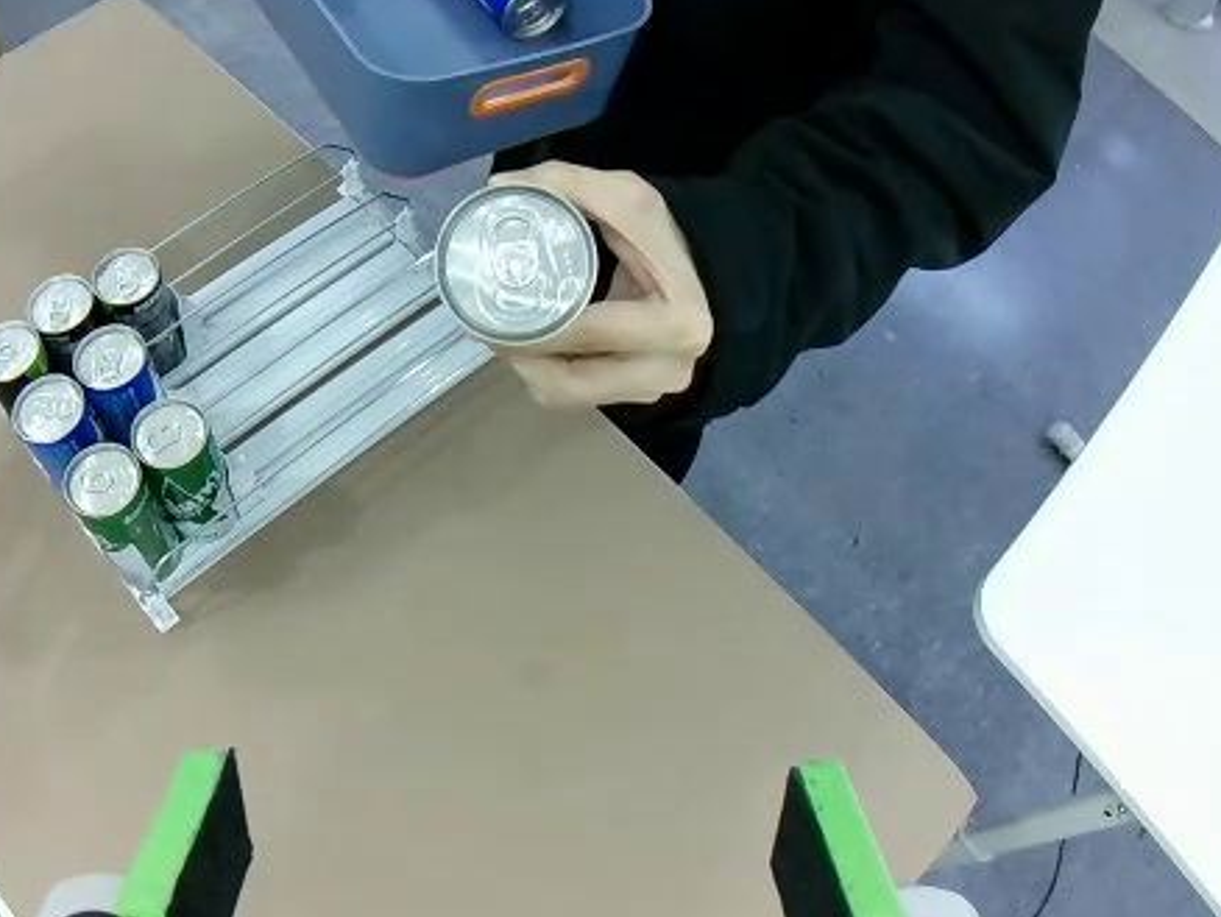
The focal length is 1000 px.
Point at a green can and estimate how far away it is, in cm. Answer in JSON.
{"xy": [177, 450], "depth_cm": 61.8}
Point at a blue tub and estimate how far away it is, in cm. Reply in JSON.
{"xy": [380, 4], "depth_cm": 65.0}
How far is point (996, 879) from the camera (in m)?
1.521
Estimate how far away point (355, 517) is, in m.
0.757
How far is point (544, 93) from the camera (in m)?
0.562
